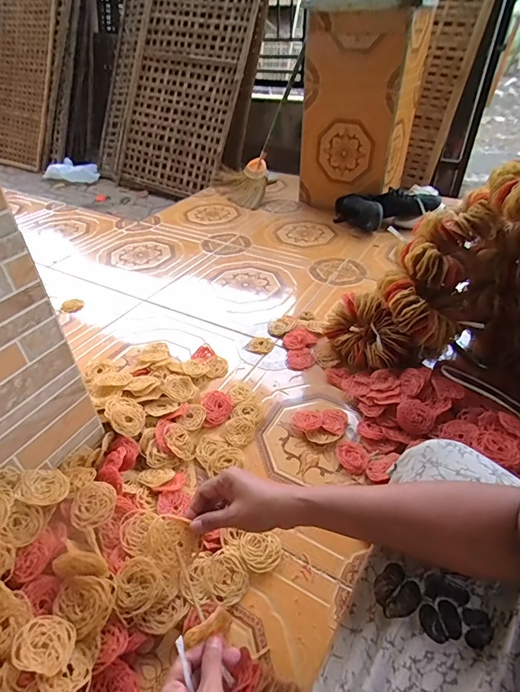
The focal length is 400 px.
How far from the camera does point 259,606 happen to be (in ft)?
1.669

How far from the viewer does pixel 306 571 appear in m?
0.543

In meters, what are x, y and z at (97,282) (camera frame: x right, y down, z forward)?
(-0.483, -0.188, 1.184)

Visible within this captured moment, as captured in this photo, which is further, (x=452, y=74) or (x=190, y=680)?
(x=452, y=74)

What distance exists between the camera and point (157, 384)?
0.762 m

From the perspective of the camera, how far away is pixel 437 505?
39.8 centimetres

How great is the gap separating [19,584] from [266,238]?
1.181 metres

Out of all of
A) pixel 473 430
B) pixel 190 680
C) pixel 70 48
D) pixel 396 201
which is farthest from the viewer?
pixel 70 48

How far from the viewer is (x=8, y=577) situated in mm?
465

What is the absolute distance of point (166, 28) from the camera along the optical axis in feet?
6.277

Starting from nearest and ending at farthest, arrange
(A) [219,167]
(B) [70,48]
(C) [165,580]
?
(C) [165,580] < (A) [219,167] < (B) [70,48]

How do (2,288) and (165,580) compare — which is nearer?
(2,288)

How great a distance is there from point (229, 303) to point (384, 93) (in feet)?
2.848

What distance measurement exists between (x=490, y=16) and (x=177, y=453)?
1.747 meters

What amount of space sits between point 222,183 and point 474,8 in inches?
43.11

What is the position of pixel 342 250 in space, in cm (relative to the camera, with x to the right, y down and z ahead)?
(26.3, -30.4, 127.6)

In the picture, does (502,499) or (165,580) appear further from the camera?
(165,580)

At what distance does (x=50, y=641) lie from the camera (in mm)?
423

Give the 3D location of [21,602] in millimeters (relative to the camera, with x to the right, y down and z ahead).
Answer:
(-265, 286, 445)

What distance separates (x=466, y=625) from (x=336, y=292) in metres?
0.815

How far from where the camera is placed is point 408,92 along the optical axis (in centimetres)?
143.0

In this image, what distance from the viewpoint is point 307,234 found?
139.2 centimetres

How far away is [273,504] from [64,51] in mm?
2738
